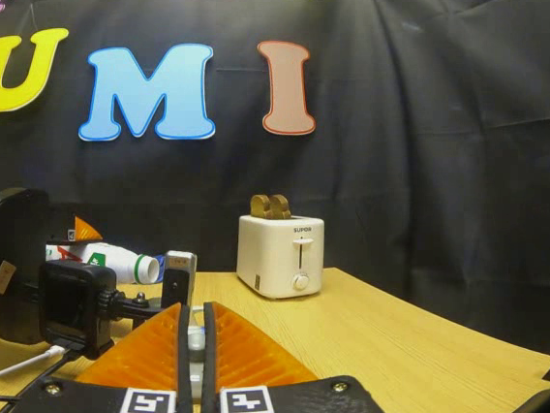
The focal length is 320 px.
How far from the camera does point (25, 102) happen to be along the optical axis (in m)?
0.588

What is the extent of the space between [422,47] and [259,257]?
2.570ft

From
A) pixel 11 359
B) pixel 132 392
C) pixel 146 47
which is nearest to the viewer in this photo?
pixel 132 392

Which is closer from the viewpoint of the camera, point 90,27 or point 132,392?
point 132,392

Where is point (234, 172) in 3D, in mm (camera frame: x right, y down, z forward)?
(-100, -98, 767)

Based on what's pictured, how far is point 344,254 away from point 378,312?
358mm

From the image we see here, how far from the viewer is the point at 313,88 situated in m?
0.817

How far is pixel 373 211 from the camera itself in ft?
2.622

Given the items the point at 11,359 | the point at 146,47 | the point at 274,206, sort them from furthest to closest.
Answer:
the point at 146,47 → the point at 274,206 → the point at 11,359

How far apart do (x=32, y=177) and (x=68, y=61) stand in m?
0.407

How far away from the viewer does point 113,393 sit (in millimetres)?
60

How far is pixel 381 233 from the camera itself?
78.1 cm

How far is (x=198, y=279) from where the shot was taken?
0.676 meters

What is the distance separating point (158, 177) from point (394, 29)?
0.890 meters

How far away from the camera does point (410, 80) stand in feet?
2.465

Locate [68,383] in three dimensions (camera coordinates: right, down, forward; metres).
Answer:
(-0.051, 0.059, 0.058)

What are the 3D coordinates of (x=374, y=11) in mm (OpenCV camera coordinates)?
(402, -715, 818)

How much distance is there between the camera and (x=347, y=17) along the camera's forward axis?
2.752 ft

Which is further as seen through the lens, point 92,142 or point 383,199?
point 383,199

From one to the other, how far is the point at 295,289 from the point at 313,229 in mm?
126

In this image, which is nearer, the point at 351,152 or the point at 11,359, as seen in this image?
the point at 11,359

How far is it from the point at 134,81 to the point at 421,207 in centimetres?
83.9

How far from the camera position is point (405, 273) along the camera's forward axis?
739 millimetres
